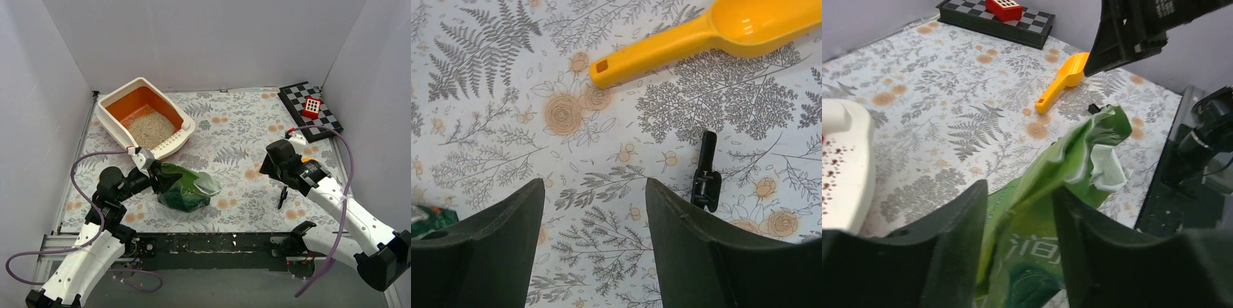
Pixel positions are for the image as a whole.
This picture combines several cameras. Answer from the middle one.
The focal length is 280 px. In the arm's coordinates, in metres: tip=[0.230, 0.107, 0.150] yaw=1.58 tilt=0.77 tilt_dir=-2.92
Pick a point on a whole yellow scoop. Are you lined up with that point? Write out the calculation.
Whole yellow scoop: at (703, 25)
Going straight down, the gripper lands at: (624, 152)
Gap right in the image ~ 0.067 m
Gap up in the image ~ 0.111 m
Image right, in the arm's axes = (cos(yaw), sin(yaw)) = (cos(1.58), sin(1.58)) = (-0.009, 1.000)
Image up, in the arm's axes = (-sin(yaw), cos(yaw)) = (-1.000, -0.009)
Move = gap right * image right + gap up * image up = 0.067 * (-0.009, 1.000) + 0.111 * (-1.000, -0.009) = (-0.112, 0.066) m
Target = tip + move = (0.230, 0.107) + (-0.112, 0.066) = (0.118, 0.173) m
Distance to move = sqrt((-0.112)**2 + 0.066**2) = 0.130 m
Lined up (within 0.02 m)? 0.130 >= 0.02, so no
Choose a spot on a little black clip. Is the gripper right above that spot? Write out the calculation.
Little black clip: at (706, 179)
Going straight down, the gripper lands at: (624, 152)
Gap right in the image ~ 0.076 m
Gap up in the image ~ -0.017 m
Image right, in the arm's axes = (cos(yaw), sin(yaw)) = (cos(1.58), sin(1.58)) = (-0.009, 1.000)
Image up, in the arm's axes = (-sin(yaw), cos(yaw)) = (-1.000, -0.009)
Move = gap right * image right + gap up * image up = 0.076 * (-0.009, 1.000) + (-0.017) * (-1.000, -0.009) = (0.016, 0.076) m
Target = tip + move = (0.230, 0.107) + (0.016, 0.076) = (0.246, 0.183) m
Distance to move = sqrt(0.016**2 + 0.076**2) = 0.078 m
Lined up (within 0.02 m)? 0.078 >= 0.02, so no
